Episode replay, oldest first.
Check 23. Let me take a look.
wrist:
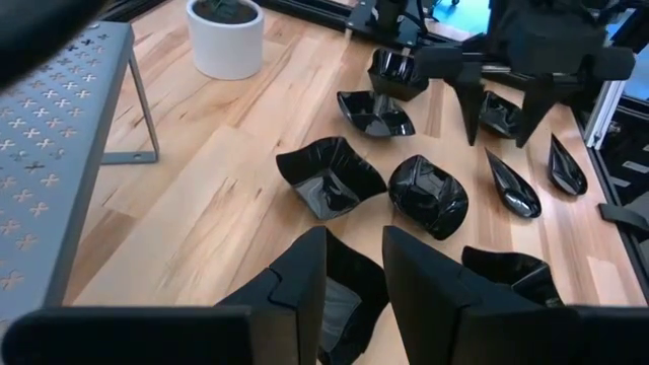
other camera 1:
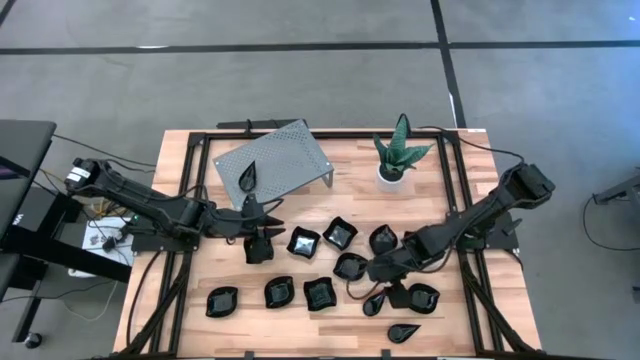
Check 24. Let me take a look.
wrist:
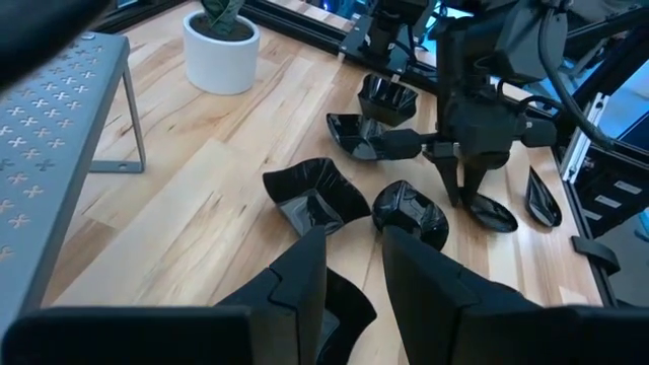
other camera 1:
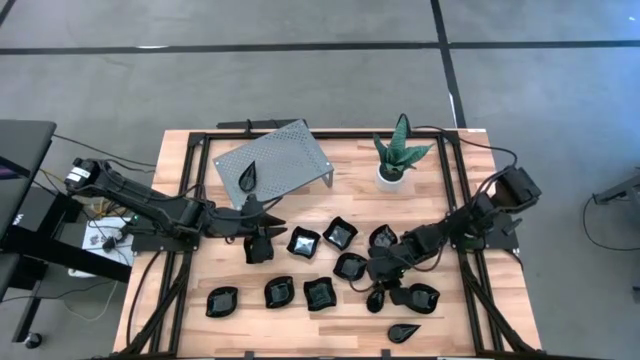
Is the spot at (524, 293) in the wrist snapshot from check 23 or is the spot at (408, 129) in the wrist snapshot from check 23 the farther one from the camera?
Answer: The spot at (408, 129) in the wrist snapshot from check 23.
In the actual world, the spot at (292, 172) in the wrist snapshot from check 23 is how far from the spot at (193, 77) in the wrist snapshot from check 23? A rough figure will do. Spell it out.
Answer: Twenty-two centimetres.
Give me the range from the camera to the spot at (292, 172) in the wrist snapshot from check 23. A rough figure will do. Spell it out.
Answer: Thirty-two centimetres.
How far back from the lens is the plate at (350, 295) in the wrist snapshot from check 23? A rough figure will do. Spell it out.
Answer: Twenty-six centimetres.
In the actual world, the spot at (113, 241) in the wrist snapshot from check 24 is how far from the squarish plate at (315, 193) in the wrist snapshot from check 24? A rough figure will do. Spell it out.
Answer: Nineteen centimetres.
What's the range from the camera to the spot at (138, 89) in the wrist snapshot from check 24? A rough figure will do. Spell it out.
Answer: Forty-one centimetres.
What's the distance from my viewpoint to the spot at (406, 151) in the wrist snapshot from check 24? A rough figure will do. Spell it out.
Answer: Thirty-eight centimetres.
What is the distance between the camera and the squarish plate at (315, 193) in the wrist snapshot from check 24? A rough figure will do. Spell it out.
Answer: Thirty-six centimetres.
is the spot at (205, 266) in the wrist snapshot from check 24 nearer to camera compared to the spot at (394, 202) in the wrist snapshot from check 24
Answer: Yes.
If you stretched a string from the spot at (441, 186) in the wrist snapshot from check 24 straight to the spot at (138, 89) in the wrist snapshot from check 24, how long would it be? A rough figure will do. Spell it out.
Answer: Forty-one centimetres.
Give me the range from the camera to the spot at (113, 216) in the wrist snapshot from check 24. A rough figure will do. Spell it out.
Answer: Twenty-nine centimetres.
